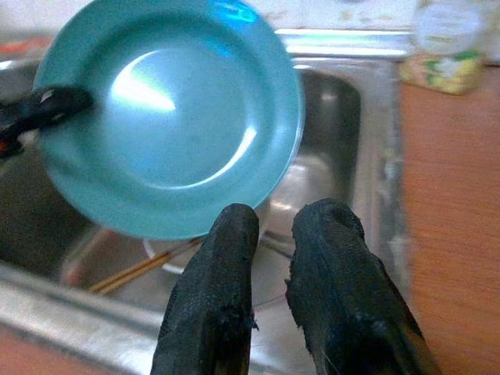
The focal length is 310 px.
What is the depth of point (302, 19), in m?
0.47
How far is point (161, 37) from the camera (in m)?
0.29
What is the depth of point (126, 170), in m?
0.29
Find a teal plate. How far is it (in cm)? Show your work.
Position in the image: (191, 130)
Edges: (71, 119), (301, 119)
Size in the image = 301 - 71 = 230 px
True size ≈ 20.5 cm
Depth = focal length * true size / size in the image = 310 * 20.5 / 230 = 27.6 cm
